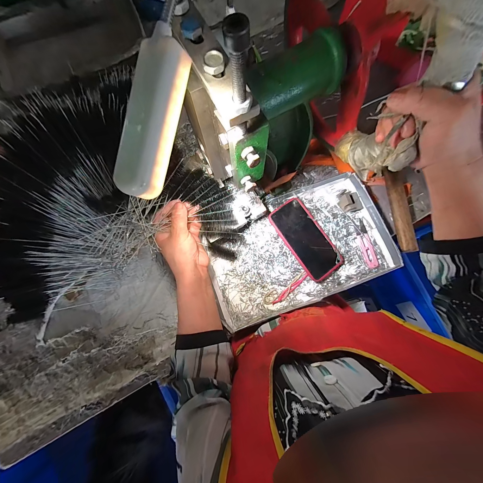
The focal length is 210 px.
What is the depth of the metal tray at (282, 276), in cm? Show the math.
Opposite edges: (212, 282), (382, 218)
True size ~ 36.4 cm
Size in pixels = sqrt((382 - 212)**2 + (282 - 218)**2) = 182 px
Distance from the camera = focal length * true size / size in pixels = 210 * 36.4 / 182 = 42.0 cm
